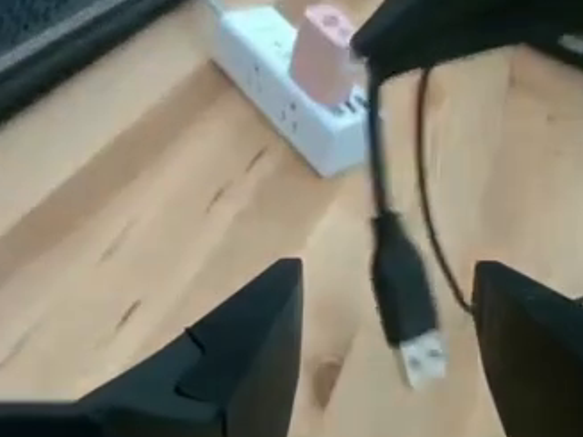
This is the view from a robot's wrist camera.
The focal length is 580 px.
Input: From the camera, how far is the spot at x=238, y=298?
Output: roughly 8.8 cm
Input: How far away does the pink charger seen at x=305, y=75 sit from the point where this was shot?
Output: roughly 35.4 cm
Input: What's the camera's distance to the spot at x=491, y=286?
Output: roughly 9.4 cm
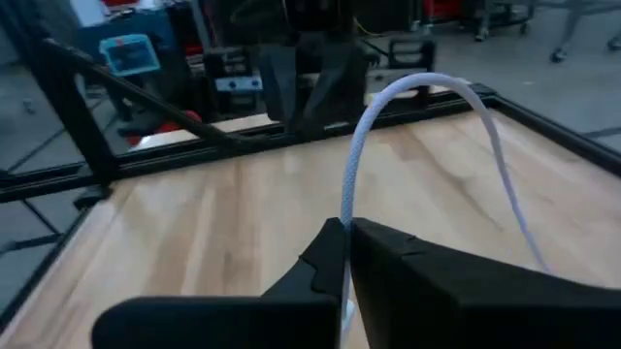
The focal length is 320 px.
Input: From the camera, how far is the spot at x=356, y=324?
Output: roughly 27.9 cm
Input: How far away does the spot at x=391, y=277 sit from the point where this was shot?
Output: roughly 6.8 cm
Input: What's the camera's distance to the spot at x=46, y=95?
Output: roughly 46.0 cm
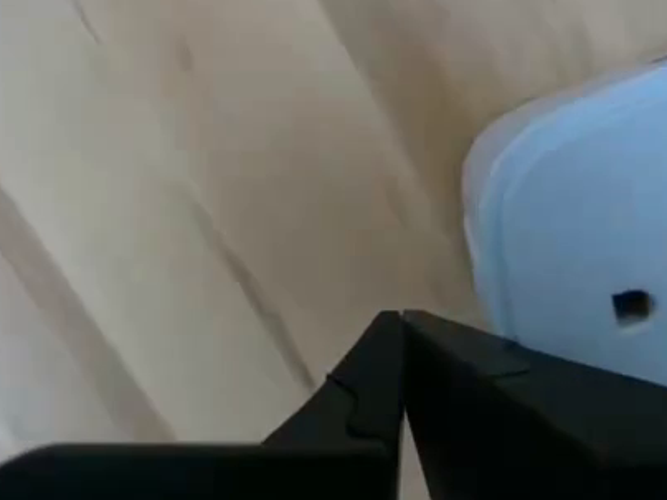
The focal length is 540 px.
Input: From the camera, how far is the spot at x=368, y=418?
Output: roughly 6.2 cm
Input: How far away does the spot at x=190, y=66 sit from the point where this was shot?
Output: roughly 10.2 cm
Input: What's the camera's distance to the spot at x=66, y=342?
Output: roughly 12.0 cm
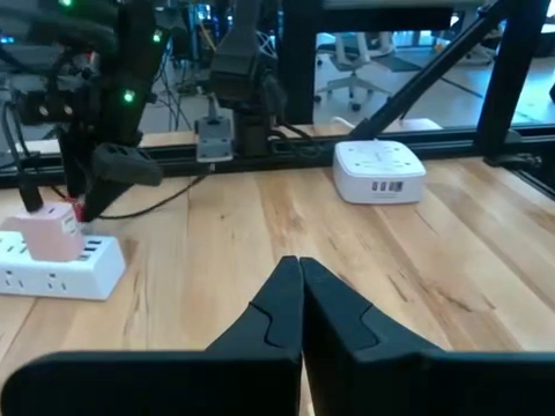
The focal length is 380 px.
Input: From the camera, how far is the pink adapter seen at x=52, y=231?
Output: roughly 28.9 cm
Input: How far away does the spot at x=553, y=140 sit from the point where this was shot?
Output: roughly 59.2 cm
Input: What's the camera's distance to the spot at x=459, y=157?
Output: roughly 58.6 cm
